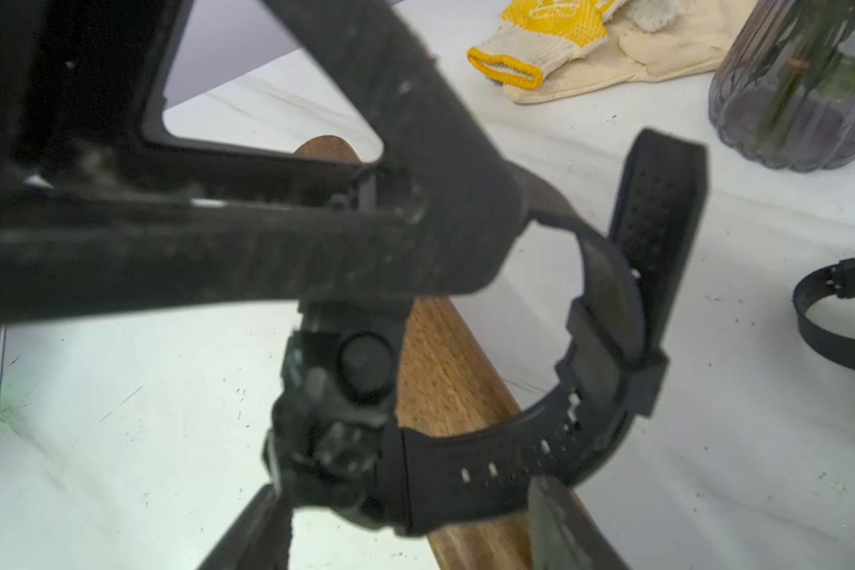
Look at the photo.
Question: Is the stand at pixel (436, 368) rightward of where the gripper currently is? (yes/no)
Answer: yes

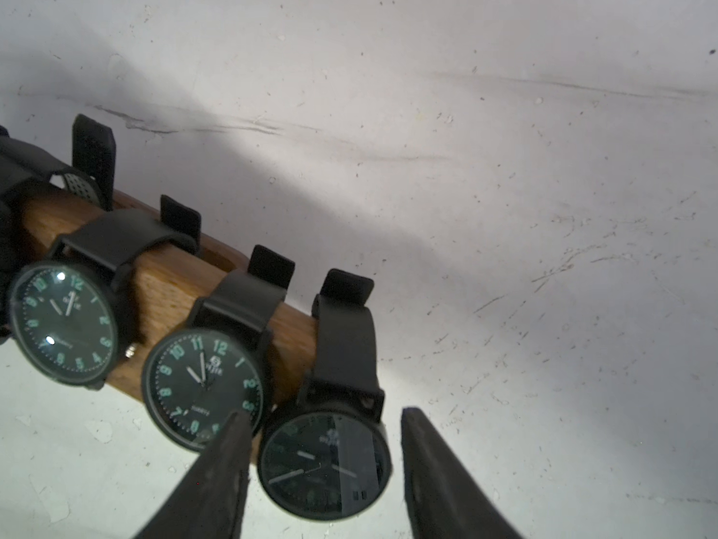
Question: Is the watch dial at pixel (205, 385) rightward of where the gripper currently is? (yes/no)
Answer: no

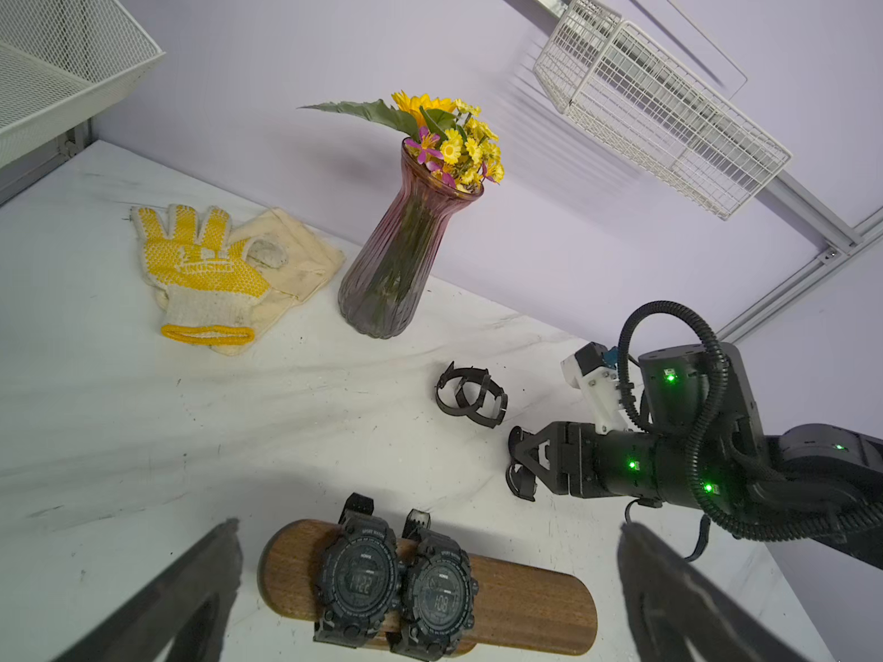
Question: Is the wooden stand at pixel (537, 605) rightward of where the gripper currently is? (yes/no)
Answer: yes

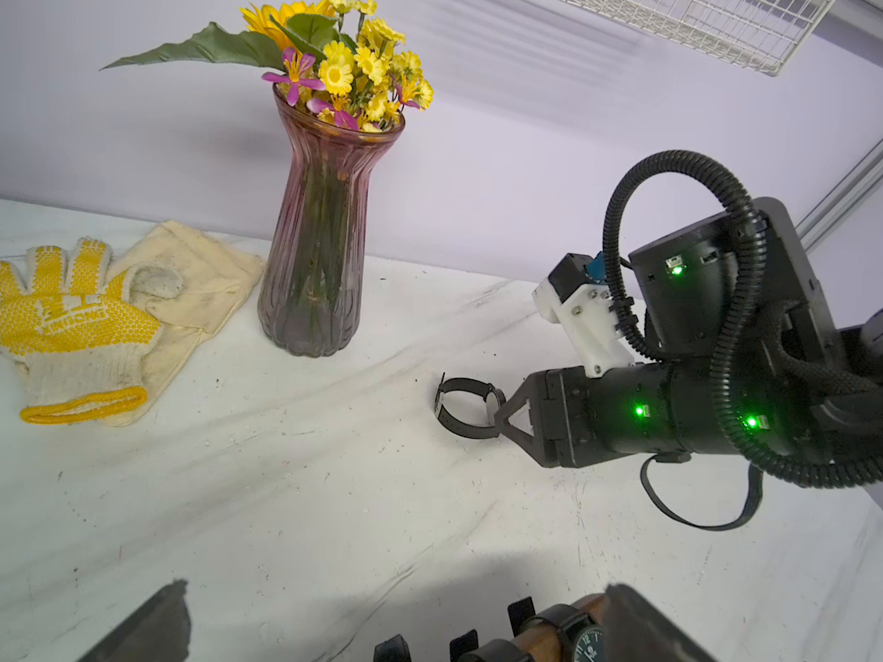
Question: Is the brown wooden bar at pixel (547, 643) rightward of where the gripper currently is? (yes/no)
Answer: yes

